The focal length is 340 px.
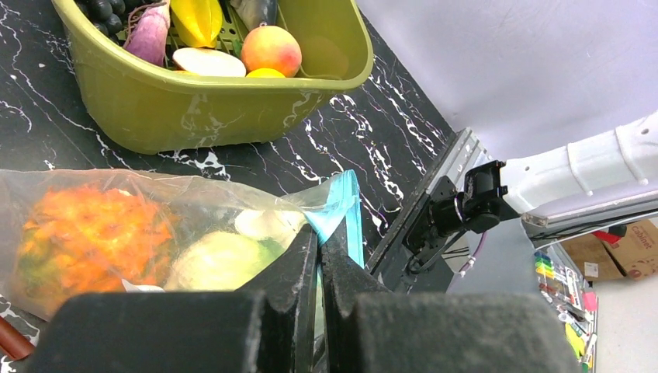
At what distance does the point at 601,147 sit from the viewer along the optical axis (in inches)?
14.80

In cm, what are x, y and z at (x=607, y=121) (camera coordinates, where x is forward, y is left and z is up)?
(61.1, -52.4, 12.6)

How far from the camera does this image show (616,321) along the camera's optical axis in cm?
228.1

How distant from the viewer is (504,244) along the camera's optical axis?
700 mm

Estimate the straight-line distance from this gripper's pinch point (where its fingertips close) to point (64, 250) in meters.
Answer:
0.193

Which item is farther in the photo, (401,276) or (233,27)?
(401,276)

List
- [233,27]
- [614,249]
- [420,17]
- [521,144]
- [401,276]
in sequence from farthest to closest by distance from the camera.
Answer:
[614,249] → [521,144] → [420,17] → [401,276] → [233,27]

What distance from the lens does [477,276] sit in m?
0.611

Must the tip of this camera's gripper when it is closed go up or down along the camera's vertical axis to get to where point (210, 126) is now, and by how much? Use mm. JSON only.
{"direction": "up", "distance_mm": 78}

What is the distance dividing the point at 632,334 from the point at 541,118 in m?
2.411

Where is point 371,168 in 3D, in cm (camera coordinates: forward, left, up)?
(54.8, -7.8, 3.5)

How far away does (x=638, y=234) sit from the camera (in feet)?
7.204

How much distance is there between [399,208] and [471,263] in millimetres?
186

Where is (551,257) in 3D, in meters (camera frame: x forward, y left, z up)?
(0.769, -0.529, -0.157)

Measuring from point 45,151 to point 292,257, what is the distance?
326mm

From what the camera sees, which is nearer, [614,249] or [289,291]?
[289,291]

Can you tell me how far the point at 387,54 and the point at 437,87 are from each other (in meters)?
0.136

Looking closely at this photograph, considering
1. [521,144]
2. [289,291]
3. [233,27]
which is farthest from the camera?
[521,144]

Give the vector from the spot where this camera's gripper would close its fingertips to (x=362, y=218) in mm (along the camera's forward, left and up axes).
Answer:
(350, -61, -24)

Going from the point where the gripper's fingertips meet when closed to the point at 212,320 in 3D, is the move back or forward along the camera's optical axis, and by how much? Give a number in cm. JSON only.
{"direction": "back", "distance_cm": 11.6}

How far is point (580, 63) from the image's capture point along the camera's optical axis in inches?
22.94

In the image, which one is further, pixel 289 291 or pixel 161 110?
pixel 161 110

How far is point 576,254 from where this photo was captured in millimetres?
2535

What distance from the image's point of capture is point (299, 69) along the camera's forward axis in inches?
17.42

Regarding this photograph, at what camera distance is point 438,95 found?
2.415 ft

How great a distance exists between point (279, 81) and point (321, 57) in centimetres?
16.9

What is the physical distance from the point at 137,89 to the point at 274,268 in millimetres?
206
